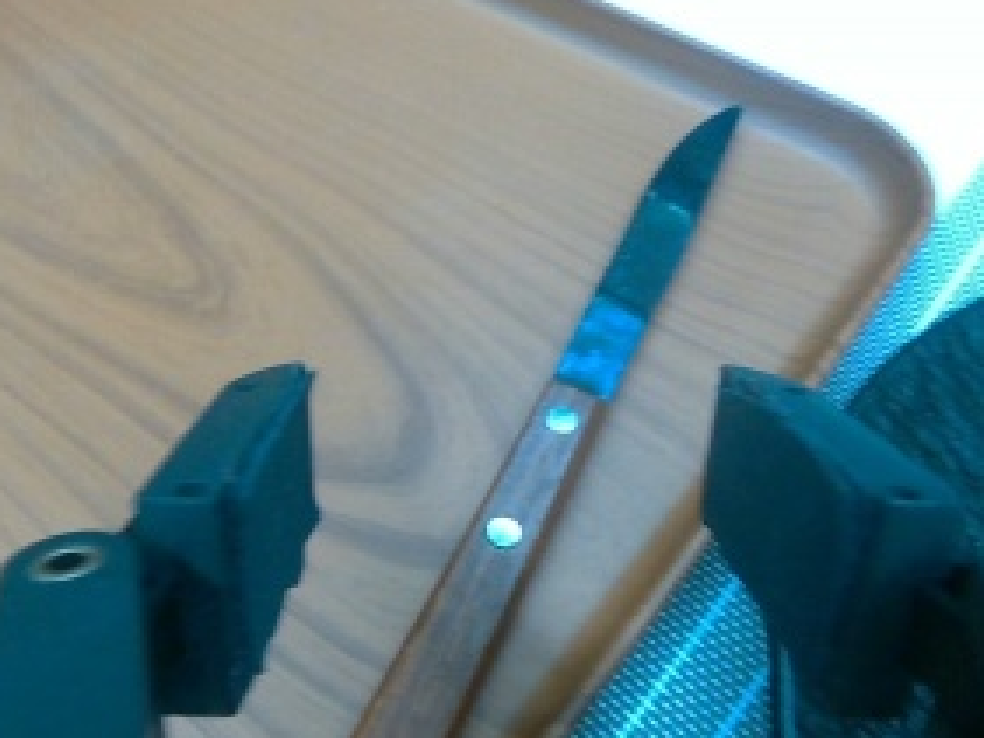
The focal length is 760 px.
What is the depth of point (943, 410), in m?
0.142
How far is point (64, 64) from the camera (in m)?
0.240
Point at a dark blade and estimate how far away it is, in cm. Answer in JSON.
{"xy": [649, 253], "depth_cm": 18.2}
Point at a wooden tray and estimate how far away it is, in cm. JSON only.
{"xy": [82, 197], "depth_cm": 20.7}
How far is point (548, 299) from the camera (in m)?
0.182
